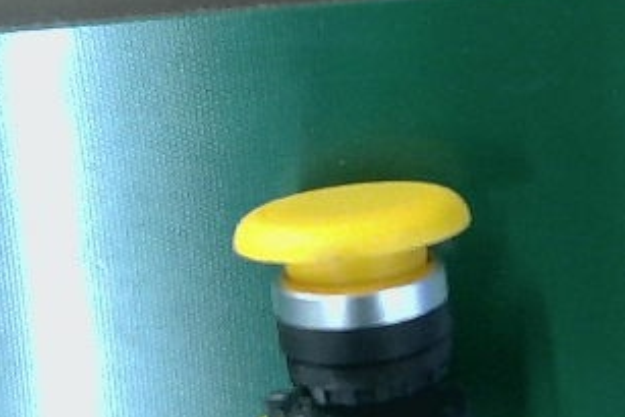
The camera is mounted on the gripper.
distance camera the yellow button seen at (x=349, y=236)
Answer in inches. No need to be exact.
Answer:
6 in
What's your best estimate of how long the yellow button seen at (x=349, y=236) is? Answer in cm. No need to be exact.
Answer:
4 cm
